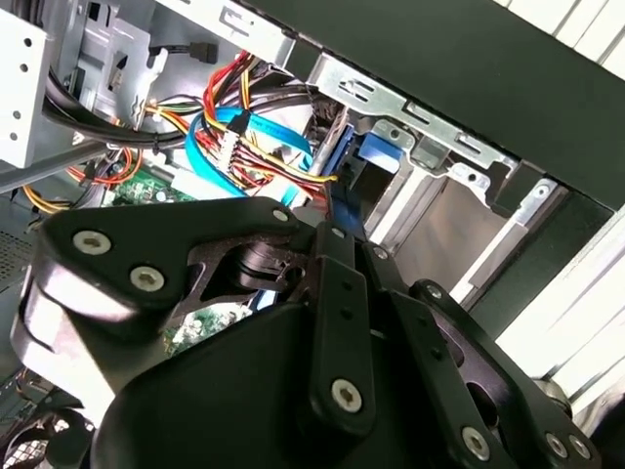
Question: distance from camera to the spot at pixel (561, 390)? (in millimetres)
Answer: ~387 mm

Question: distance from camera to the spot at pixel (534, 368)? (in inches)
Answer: ~15.1 in

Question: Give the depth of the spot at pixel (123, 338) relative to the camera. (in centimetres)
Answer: ~7.0 cm

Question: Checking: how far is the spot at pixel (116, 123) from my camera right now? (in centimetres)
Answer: ~26.6 cm

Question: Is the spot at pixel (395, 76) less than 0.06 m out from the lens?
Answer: No

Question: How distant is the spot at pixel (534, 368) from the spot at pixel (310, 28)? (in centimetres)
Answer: ~39.8 cm

